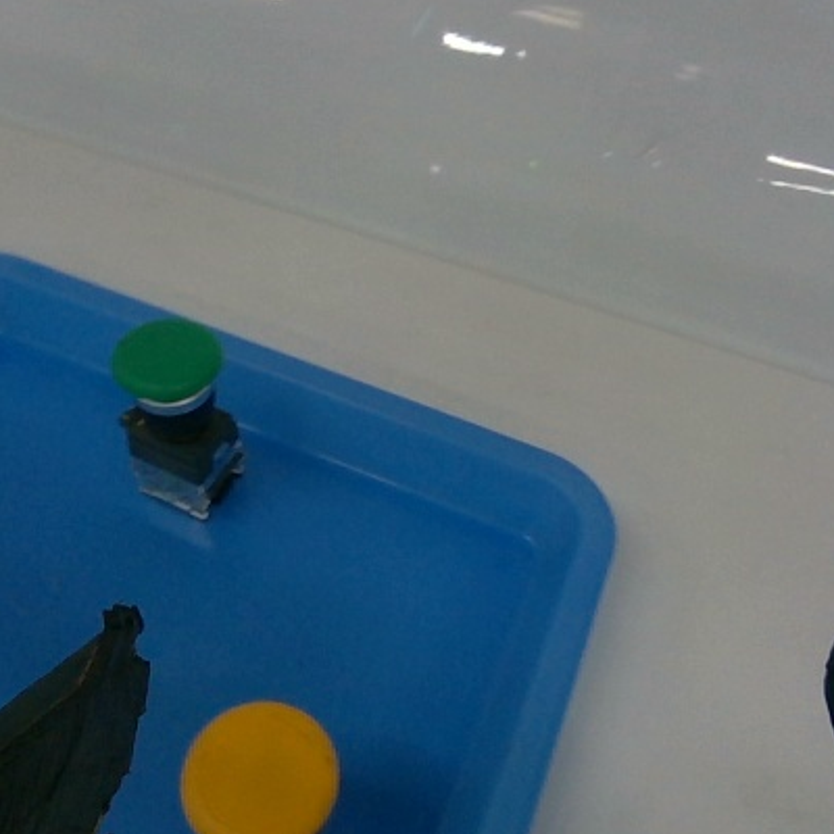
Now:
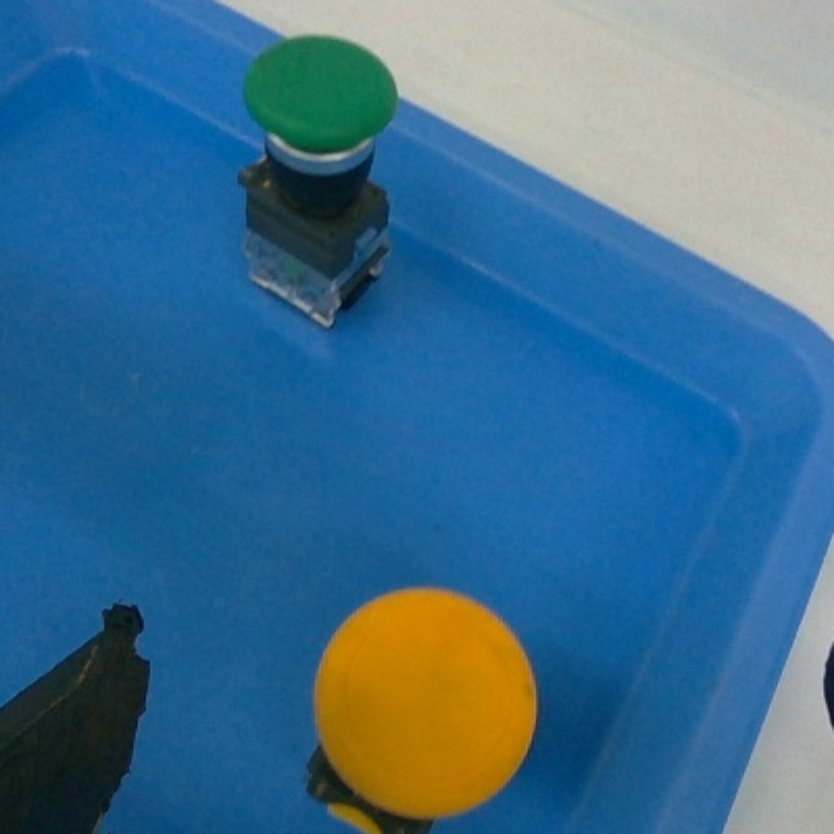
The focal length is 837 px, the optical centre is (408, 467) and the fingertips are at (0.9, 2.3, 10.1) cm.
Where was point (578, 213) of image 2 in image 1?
[385, 407]
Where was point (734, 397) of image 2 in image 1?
[526, 526]
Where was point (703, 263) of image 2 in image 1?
[482, 430]
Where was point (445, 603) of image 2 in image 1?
[267, 709]
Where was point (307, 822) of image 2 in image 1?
out of view
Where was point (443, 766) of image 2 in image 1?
[271, 823]
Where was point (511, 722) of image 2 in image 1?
[319, 783]
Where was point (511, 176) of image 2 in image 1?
[332, 386]
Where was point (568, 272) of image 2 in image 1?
[386, 450]
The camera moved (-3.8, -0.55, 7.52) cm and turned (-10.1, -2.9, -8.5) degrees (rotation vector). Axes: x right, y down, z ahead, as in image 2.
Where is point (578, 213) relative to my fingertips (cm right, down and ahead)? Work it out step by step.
Match in image 1: (385, 407)
Lens distortion: small
Without the rotation = (385, 407) rotated by (10.1, 2.9, 8.5) degrees = (448, 256)
Parallax in x = 448 - 578 = -130 px
Pixels from centre = 448 - 408 = 40 px
Depth = (focal length · move right - pixels from centre · move ahead) / parallax = (837 · (-3.8) - 40 · 7.52) / (-130) = (-3180.6 - 300.8) / (-130) = -3481.4 / (-130) = 26.8 cm
Right of the camera = (x - centre x) · depth / focal length = (578 - 408) · 26.8 / 837 = 5.4 cm
Down from the camera = (y - centre y) · depth / focal length = (213 - 467) · 26.8 / 837 = -8.1 cm
Offset = (right, down, depth) - fingertips = (5.4, -8.1, 26.8) - (0.9, 2.3, 10.1) = (4.5, -10.4, 16.7) cm
Between the fingers? no
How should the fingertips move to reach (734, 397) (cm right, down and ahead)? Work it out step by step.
Match in image 1: (526, 526)
Lens distortion: small
Without the rotation = (526, 526) rotated by (10.1, 2.9, 8.5) degrees = (571, 399)
Parallax in x = 571 - 734 = -163 px
Pixels from centre = 571 - 408 = 163 px
Depth = (focal length · move right - pixels from centre · move ahead) / parallax = (837 · (-3.8) - 163 · 7.52) / (-163) = (-3180.6 - 1225.76) / (-163) = -4406.36 / (-163) = 27.0 cm
Right of the camera = (x - centre x) · depth / focal length = (734 - 408) · 27.0 / 837 = 10.5 cm
Down from the camera = (y - centre y) · depth / focal length = (397 - 467) · 27.0 / 837 = -2.3 cm
Offset = (right, down, depth) - fingertips = (10.5, -2.3, 27.0) - (0.9, 2.3, 10.1) = (9.6, -4.6, 16.9) cm
Between the fingers? no
